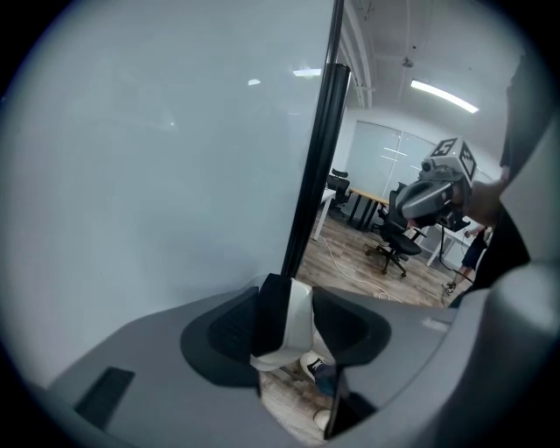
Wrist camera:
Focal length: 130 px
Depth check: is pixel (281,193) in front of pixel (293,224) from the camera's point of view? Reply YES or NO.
YES.
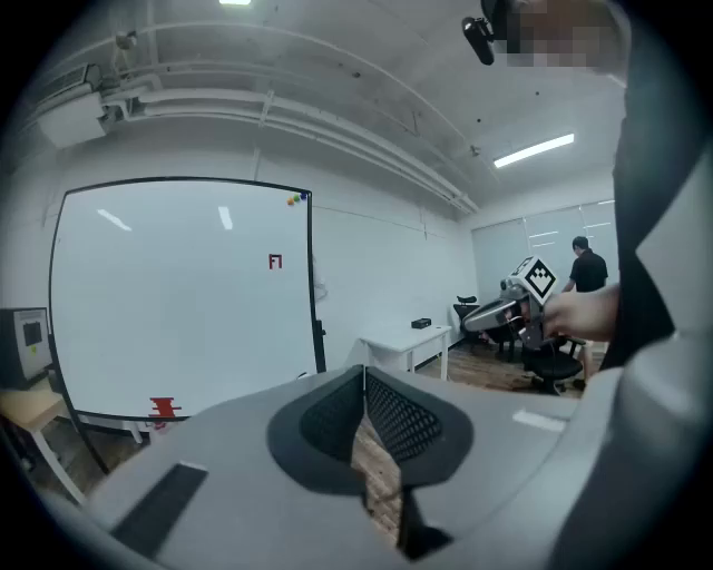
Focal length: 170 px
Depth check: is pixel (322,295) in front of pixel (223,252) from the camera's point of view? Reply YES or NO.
NO.
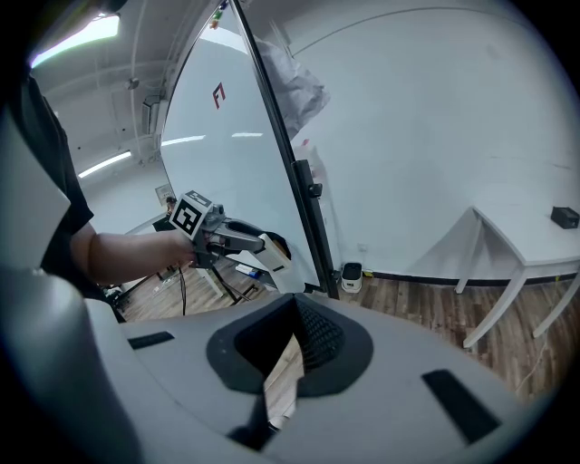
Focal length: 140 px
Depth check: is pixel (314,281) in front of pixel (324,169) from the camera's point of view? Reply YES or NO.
YES.
